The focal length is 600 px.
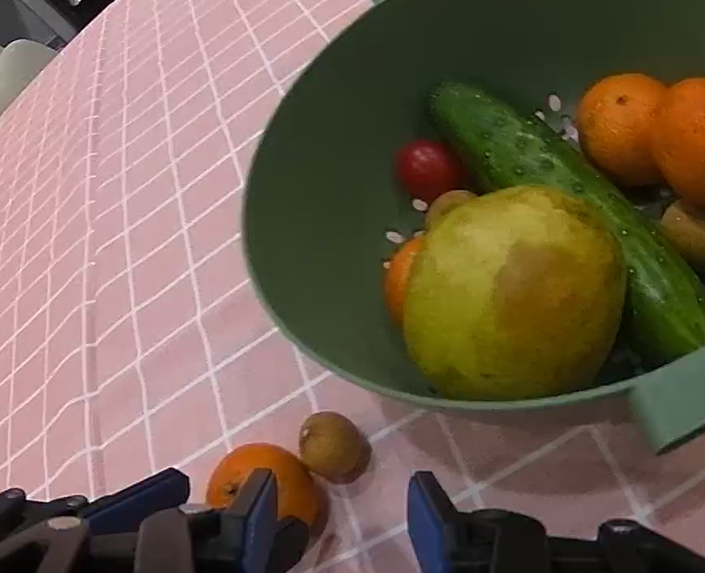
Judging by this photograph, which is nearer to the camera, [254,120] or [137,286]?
[137,286]

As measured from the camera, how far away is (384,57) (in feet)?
0.816

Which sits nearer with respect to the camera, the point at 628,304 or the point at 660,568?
the point at 660,568

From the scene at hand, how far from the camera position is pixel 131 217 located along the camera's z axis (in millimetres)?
416

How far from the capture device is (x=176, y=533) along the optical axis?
0.088 m

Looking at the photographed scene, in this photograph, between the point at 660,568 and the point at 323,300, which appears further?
the point at 323,300

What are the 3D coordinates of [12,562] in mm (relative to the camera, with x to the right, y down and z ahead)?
(-52, 41, 74)

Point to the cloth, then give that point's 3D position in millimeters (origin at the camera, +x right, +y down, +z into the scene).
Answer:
(110, 202), at (-189, -68, 446)

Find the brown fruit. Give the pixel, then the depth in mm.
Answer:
[333, 445], 221 mm

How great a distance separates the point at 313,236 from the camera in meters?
0.228

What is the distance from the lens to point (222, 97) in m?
0.445

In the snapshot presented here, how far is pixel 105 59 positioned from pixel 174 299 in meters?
0.482

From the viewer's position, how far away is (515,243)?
149mm

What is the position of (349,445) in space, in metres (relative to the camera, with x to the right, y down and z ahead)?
(-0.001, 0.060, 0.223)

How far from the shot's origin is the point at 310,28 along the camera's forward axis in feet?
1.423

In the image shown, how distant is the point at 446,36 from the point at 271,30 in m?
0.264

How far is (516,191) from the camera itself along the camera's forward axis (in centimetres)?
16.1

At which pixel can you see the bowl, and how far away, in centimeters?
(271, 202), 21.8 centimeters

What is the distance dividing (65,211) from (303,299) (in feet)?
1.251

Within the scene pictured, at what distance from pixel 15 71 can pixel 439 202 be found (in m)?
1.375
